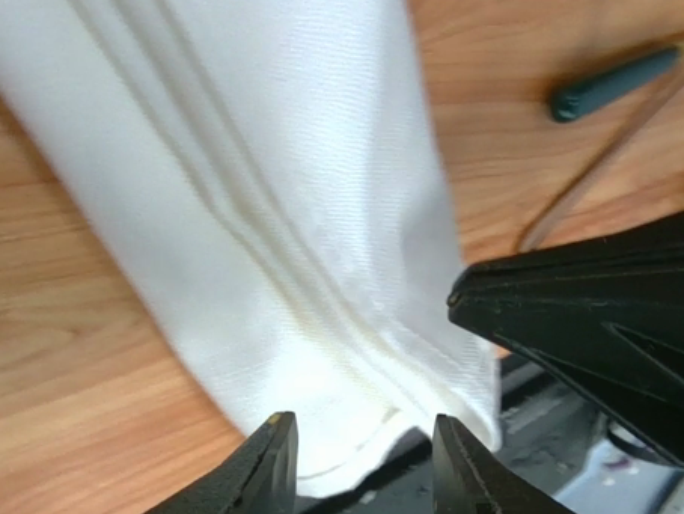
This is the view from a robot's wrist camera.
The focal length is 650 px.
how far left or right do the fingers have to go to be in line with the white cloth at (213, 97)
Left 3.3 centimeters.
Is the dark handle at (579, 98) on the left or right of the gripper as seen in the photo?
Right.
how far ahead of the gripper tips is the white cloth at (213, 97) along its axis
4.8 centimeters.
